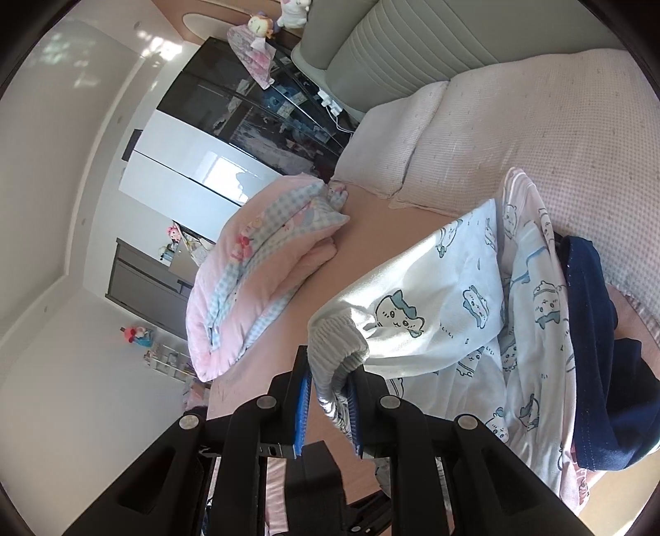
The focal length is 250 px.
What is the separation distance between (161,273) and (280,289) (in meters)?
2.374

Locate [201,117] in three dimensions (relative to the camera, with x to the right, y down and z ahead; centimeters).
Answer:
(-106.1, -139.7, 155.1)

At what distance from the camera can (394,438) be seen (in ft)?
0.203

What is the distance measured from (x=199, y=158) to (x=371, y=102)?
1.446 m

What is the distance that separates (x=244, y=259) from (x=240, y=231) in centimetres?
10.4

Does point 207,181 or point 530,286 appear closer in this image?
point 530,286

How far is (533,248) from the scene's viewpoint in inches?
7.00

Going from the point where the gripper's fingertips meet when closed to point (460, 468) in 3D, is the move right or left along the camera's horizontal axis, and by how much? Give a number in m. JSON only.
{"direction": "right", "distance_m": 0.034}

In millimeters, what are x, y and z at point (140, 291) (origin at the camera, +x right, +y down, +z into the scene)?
(-2315, 58, 2462)

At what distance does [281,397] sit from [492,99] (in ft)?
1.866

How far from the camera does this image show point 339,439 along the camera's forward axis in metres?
0.396

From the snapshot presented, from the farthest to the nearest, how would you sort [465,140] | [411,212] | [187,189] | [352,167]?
[187,189], [352,167], [411,212], [465,140]

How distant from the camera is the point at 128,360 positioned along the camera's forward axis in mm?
2099

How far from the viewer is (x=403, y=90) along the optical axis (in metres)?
0.678

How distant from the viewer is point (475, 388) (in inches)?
7.29

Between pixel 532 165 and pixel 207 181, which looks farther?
pixel 207 181

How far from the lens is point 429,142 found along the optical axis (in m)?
0.486

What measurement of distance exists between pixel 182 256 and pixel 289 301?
1.666 meters

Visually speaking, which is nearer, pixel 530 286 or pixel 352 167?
pixel 530 286

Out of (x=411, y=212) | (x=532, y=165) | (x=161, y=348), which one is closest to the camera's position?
(x=532, y=165)

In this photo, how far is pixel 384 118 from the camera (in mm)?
790

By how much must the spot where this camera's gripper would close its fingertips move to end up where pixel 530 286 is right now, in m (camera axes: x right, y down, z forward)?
(0.182, -0.037, 0.051)

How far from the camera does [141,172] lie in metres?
1.551

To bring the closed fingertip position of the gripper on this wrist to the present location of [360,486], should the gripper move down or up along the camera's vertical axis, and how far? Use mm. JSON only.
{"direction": "down", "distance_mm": 272}

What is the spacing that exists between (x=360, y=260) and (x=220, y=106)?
193.7 centimetres

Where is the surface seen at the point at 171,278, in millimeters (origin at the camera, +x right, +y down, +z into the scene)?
(-1823, -88, 2519)

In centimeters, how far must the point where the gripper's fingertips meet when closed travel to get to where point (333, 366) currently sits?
3.1
